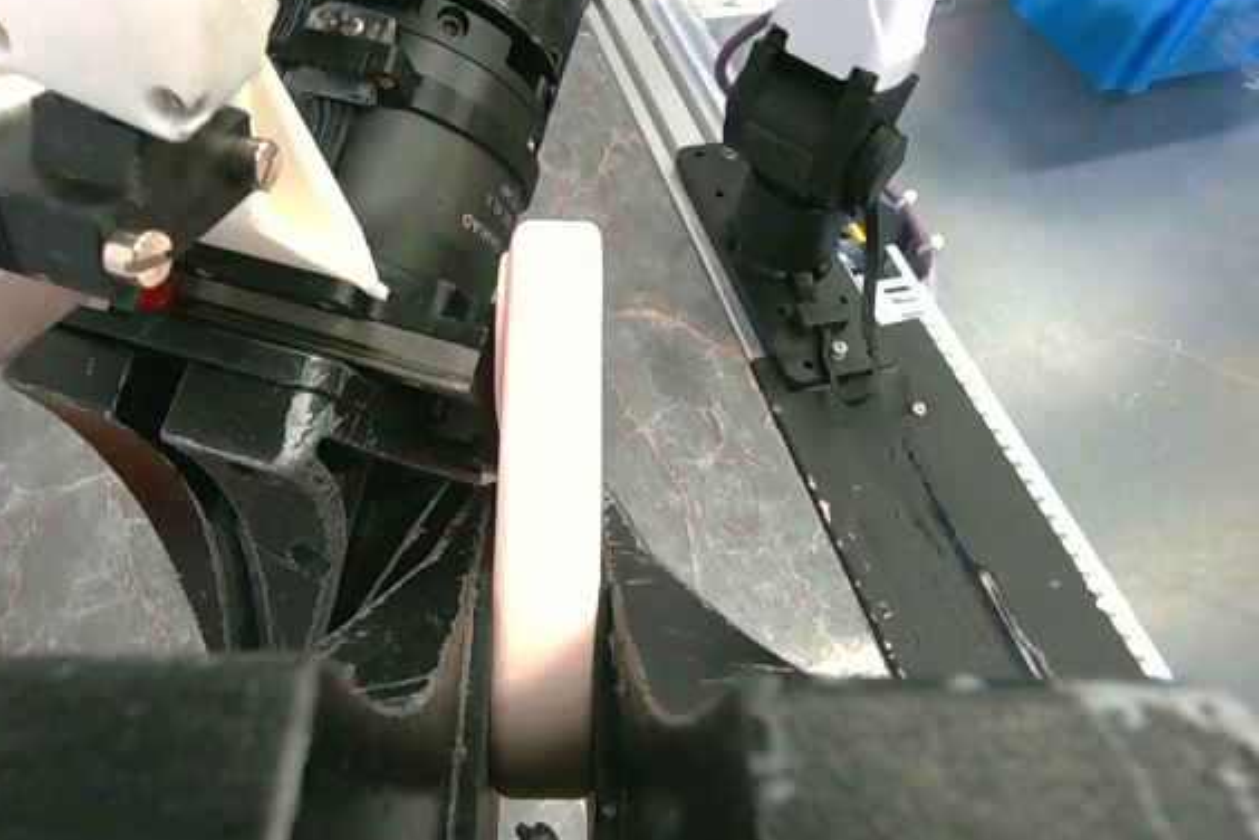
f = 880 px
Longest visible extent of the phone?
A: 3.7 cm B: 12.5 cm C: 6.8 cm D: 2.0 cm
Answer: C
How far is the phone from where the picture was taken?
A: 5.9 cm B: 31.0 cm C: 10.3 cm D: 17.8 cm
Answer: C
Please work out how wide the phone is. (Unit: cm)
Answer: 1.2 cm
